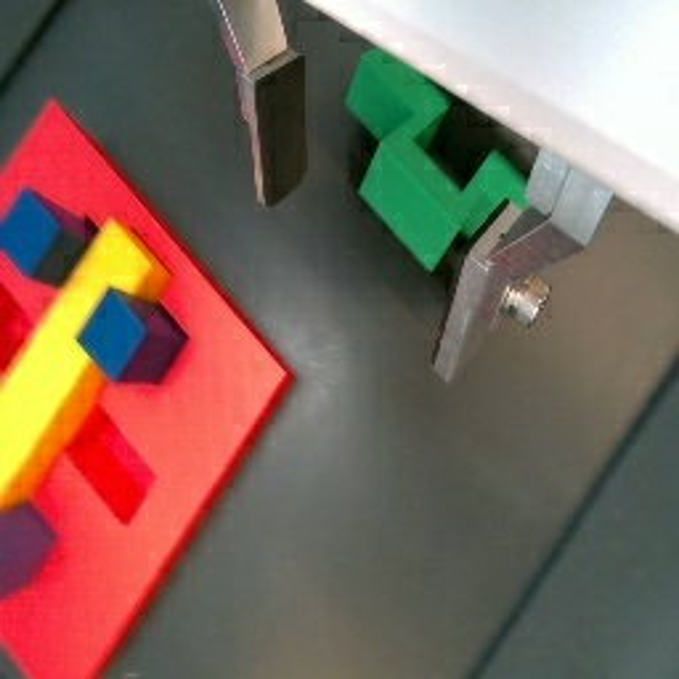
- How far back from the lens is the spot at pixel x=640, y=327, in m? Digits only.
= 0.32
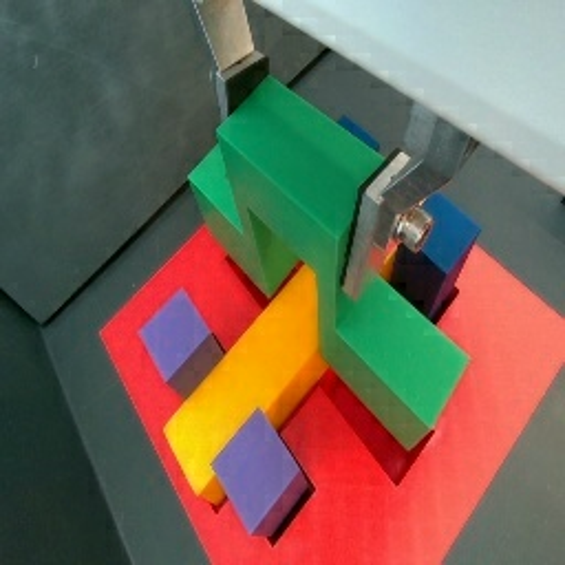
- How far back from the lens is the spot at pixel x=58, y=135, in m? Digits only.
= 0.32
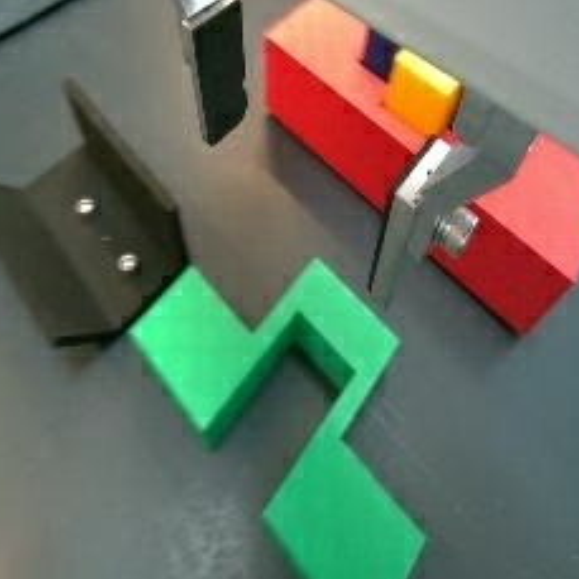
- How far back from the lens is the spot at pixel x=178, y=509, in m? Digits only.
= 0.21
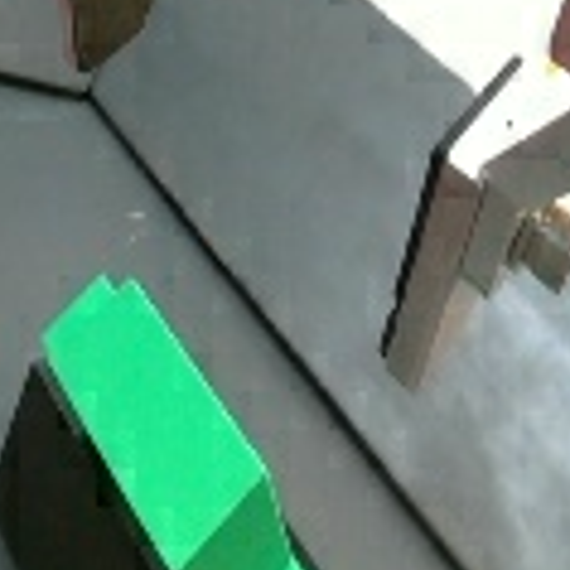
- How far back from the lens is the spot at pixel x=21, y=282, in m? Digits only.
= 0.36
